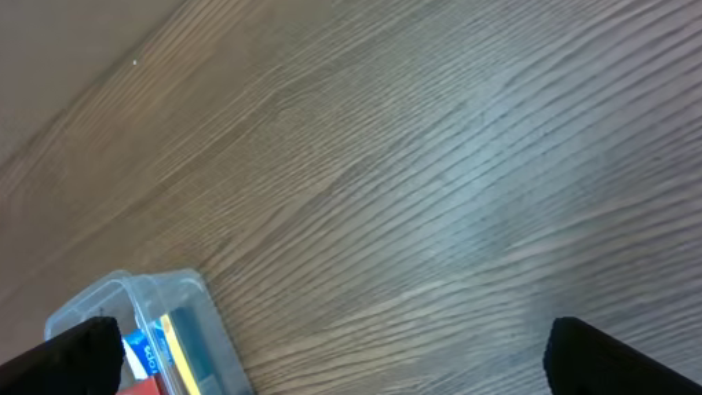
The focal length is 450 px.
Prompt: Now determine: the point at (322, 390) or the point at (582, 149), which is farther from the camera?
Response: point at (322, 390)

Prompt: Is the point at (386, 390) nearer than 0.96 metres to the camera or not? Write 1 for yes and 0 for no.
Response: 1

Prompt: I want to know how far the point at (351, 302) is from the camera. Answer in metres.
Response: 0.407

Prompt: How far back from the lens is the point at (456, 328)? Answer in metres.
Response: 0.373

